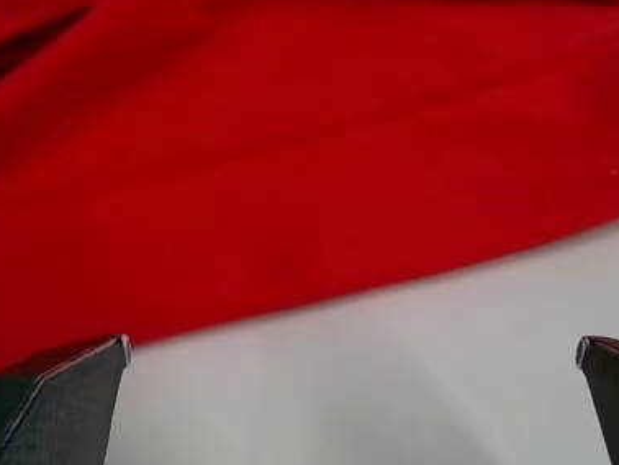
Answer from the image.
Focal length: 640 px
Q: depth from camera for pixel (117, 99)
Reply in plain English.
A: Maybe 8.0 in.
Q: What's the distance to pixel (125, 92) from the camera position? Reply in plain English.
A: Roughly 8.1 in.
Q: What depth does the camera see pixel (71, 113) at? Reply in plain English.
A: 7.8 in, roughly.
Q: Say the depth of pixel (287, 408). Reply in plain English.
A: Around 5.4 in.
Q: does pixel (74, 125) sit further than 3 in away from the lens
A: yes
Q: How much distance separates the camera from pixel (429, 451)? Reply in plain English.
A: Roughly 5.1 in from the viewpoint.
